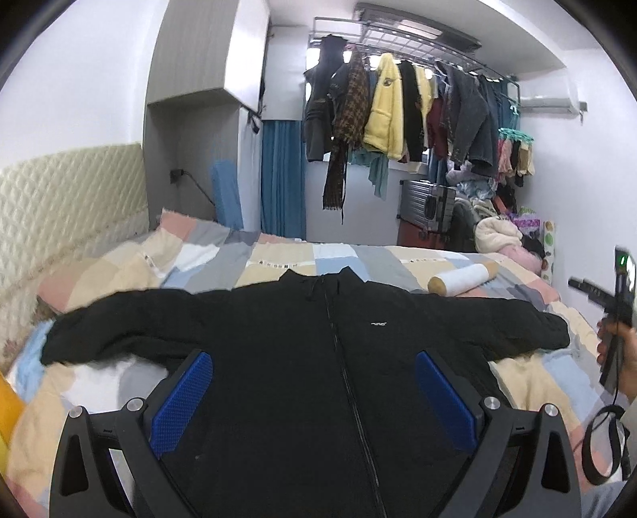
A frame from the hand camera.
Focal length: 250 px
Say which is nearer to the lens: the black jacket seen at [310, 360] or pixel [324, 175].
The black jacket seen at [310, 360].
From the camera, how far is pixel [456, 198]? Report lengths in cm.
192.2 cm.
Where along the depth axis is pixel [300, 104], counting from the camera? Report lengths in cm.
190.2 cm.
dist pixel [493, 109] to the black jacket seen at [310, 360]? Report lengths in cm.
199.3 cm.
